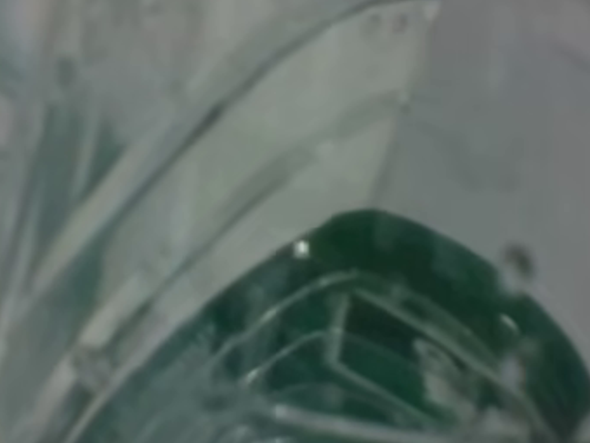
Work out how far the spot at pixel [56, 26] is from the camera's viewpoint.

The spot at pixel [56, 26] sits about 24.1 centimeters away.

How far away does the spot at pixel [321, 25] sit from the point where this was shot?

25.2 centimeters from the camera.

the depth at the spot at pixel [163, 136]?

About 24.6 centimeters from the camera.

